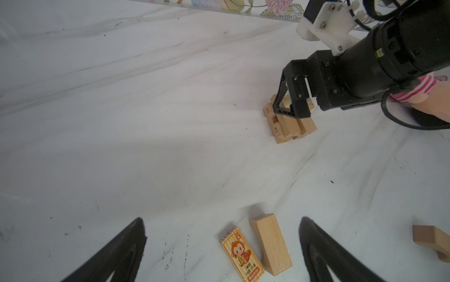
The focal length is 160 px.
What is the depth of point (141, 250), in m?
0.091
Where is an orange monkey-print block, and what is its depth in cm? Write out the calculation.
Location: (238, 250)
Opposite edges: (232, 262), (251, 250)
Size in pixels = √((251 - 232)² + (262 - 250)²) = 22 px
True size ≈ 2.8 cm
Depth = focal length · true size / size in pixels = 160 · 2.8 / 22 = 20.4 cm
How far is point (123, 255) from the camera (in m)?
0.075
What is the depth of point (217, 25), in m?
0.403
